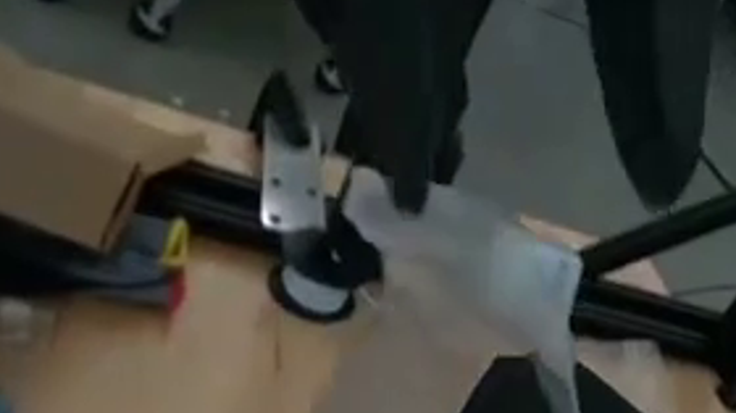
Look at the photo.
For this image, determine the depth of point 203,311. I'd estimate 22.5 in.
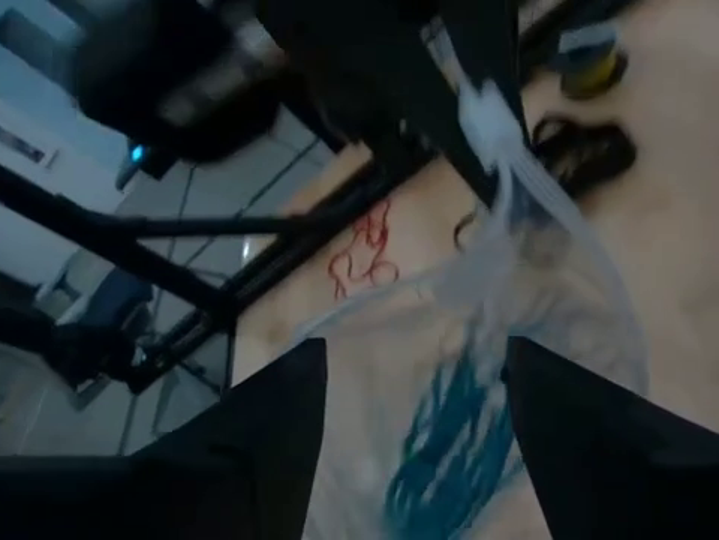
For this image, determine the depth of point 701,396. I'd estimate 11.4 in.
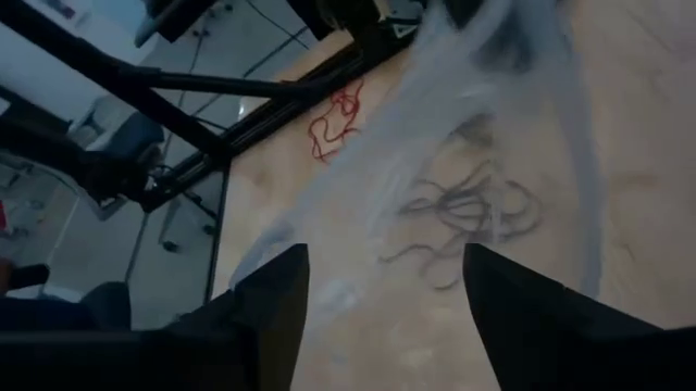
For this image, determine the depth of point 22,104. I'd estimate 163.3 in.
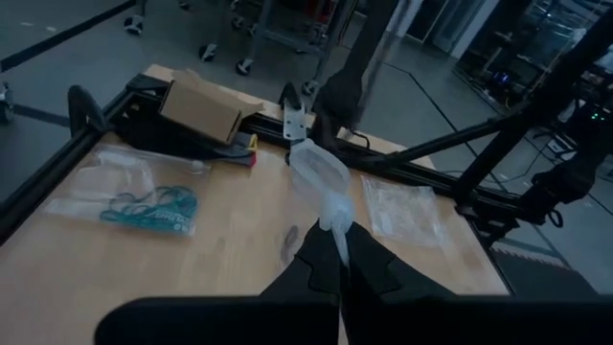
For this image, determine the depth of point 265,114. I'd estimate 27.5 in.
